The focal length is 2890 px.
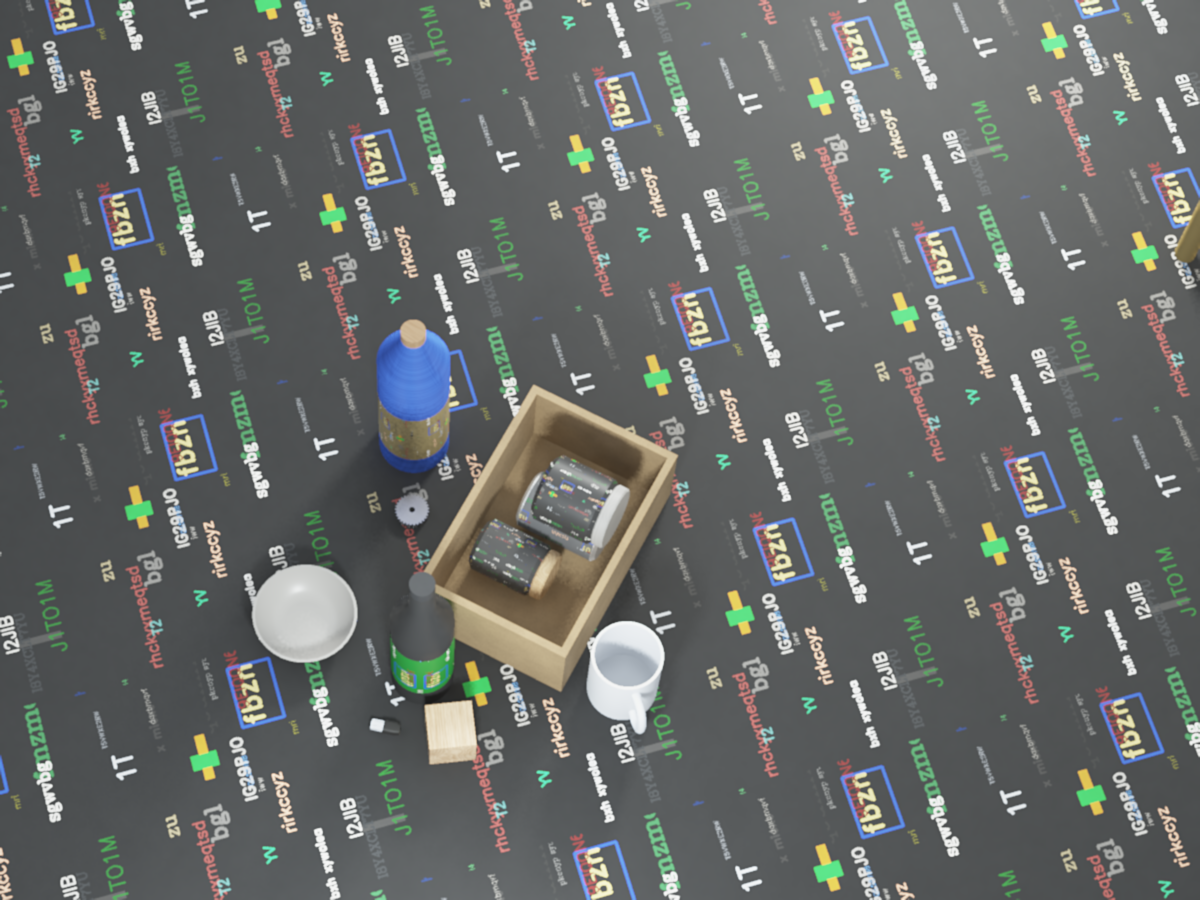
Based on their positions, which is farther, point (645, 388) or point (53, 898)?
point (645, 388)

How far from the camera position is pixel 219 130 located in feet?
12.583

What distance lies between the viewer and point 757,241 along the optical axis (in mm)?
3811

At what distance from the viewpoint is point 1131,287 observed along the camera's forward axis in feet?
12.512

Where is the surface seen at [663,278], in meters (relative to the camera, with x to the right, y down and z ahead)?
(0.083, -0.225, 3.781)

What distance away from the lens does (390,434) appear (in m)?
3.565

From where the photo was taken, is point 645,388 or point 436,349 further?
point 645,388

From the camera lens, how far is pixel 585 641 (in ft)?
11.601

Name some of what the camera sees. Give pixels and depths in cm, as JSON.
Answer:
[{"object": "jar", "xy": [579, 501], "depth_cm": 346.8}, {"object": "bowl", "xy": [304, 613], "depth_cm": 355.6}]

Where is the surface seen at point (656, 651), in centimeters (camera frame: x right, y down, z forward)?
(6.8, 24.3, 347.8)

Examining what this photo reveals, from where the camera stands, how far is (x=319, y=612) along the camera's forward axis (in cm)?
355.8

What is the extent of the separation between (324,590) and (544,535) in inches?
11.01

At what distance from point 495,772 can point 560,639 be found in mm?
189

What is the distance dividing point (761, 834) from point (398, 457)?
651mm

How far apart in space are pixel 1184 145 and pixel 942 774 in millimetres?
971

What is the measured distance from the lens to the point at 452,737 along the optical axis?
3.447 m

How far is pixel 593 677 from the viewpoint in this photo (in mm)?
3462
